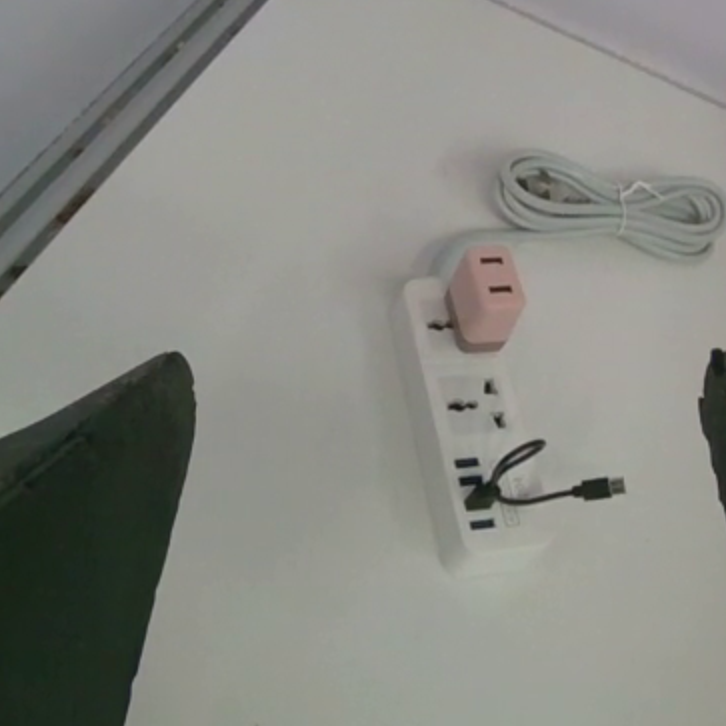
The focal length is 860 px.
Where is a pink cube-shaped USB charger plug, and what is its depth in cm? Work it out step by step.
Location: (485, 295)
Endpoints: (473, 249), (498, 348)
Size in the image = sqrt((498 - 473)^2 + (348 - 249)^2) = 102 px
True size ≈ 5.3 cm
Distance = focal length * true size / size in the image = 860 * 5.3 / 102 = 44.7 cm
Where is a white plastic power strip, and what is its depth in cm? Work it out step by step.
Location: (467, 417)
Endpoints: (415, 434), (521, 412)
Size in the image = sqrt((521 - 415)^2 + (434 - 412)^2) = 108 px
True size ≈ 5.6 cm
Distance = focal length * true size / size in the image = 860 * 5.6 / 108 = 44.6 cm
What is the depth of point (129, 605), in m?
0.12
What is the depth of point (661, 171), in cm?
65.6
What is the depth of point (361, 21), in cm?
66.1
